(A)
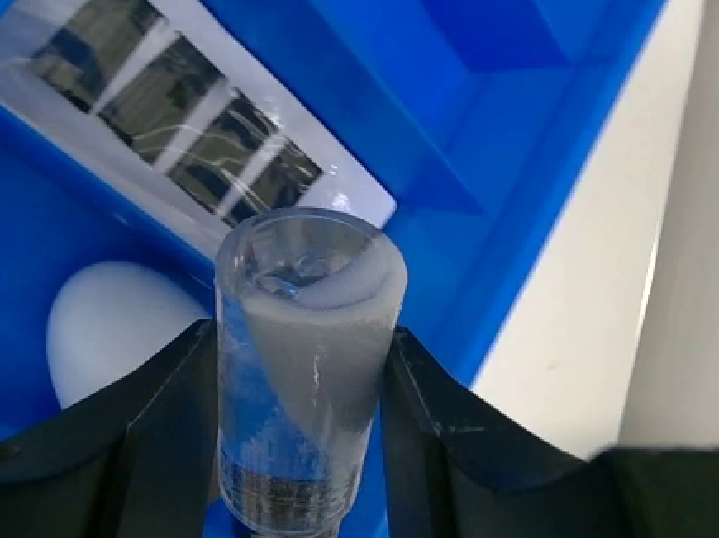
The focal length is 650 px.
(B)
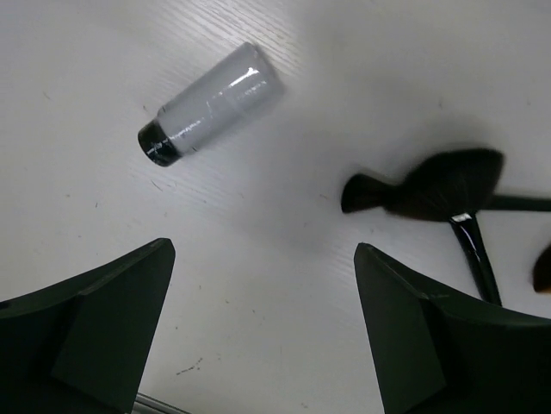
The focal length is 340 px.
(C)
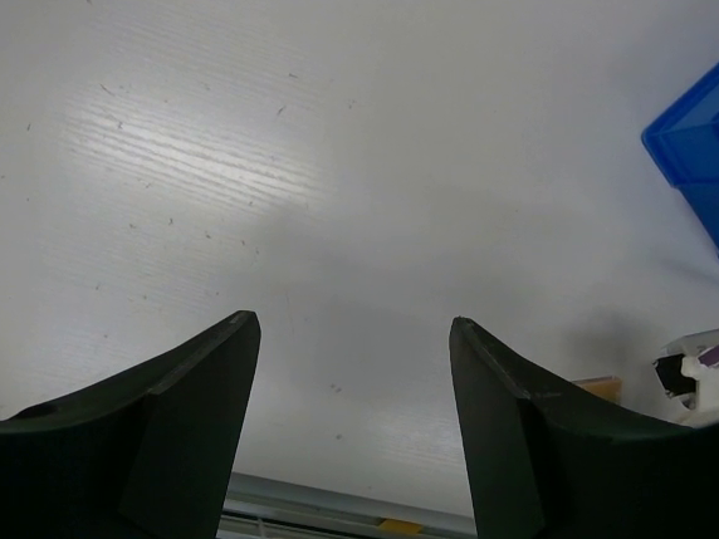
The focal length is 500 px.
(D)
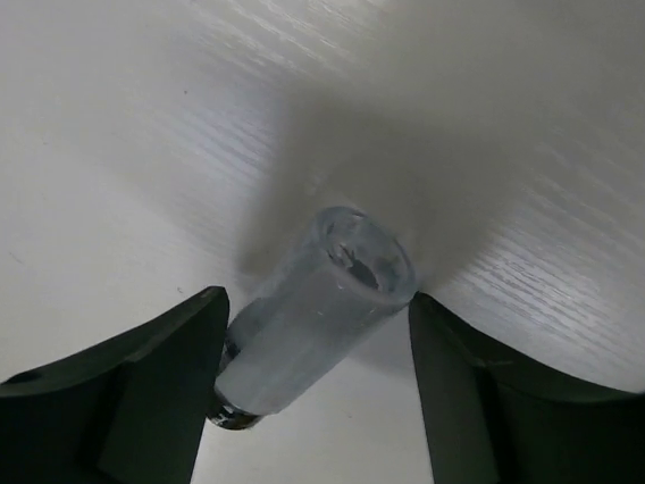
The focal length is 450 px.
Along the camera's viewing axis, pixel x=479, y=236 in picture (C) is 0.387 m out.
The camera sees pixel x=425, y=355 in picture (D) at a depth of 0.121 m.
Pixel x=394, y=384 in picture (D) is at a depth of 0.177 m.
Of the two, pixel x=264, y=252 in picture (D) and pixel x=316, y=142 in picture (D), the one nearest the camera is pixel x=316, y=142 in picture (D).
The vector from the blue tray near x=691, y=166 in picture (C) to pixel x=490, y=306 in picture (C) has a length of 0.189 m.
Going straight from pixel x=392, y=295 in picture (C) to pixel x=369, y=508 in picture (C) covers 0.178 m.
